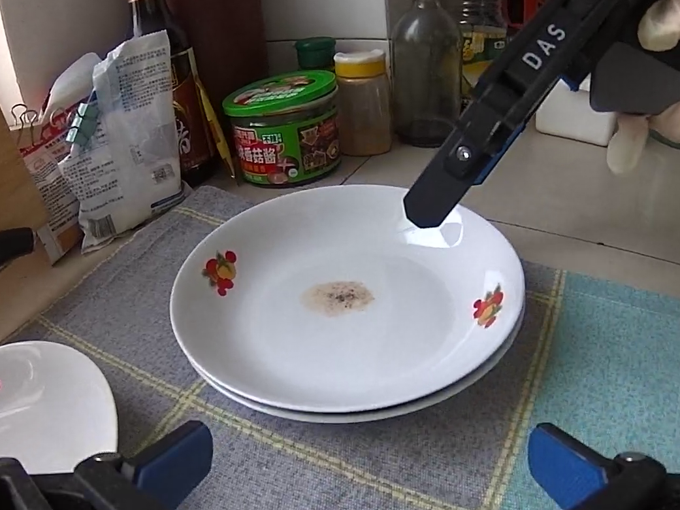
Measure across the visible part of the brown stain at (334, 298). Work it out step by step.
Physical span ≈ 3.8 cm
Edges: (304, 304), (370, 292)
Span in the image = √((370 - 304)² + (304 - 292)²) = 67 px
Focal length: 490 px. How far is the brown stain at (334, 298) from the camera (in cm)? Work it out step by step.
Depth = focal length · physical span / span in the image = 490 · 3.8 / 67 = 27.8 cm
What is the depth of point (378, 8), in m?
0.411
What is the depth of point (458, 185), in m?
0.185
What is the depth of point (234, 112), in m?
0.370
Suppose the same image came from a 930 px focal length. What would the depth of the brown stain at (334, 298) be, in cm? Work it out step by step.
Depth = focal length · physical span / span in the image = 930 · 3.8 / 67 = 52.7 cm
